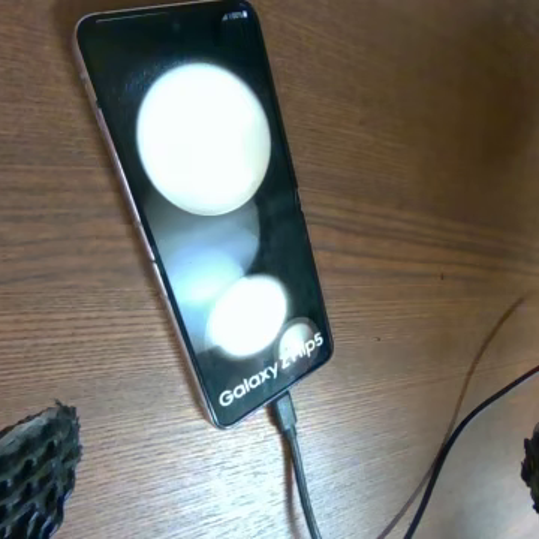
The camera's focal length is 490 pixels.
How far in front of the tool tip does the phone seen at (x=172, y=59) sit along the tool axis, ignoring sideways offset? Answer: Approx. 11.7 cm
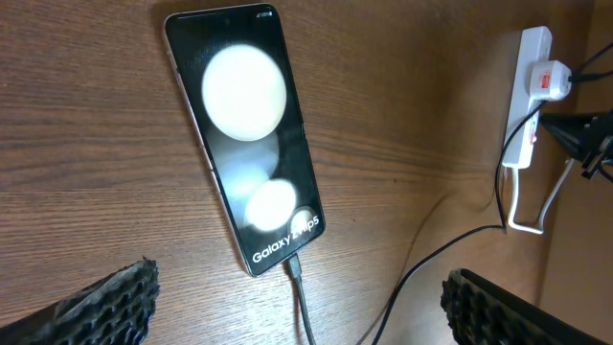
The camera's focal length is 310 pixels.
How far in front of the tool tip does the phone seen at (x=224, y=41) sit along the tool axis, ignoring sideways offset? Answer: Approx. 11.8 cm
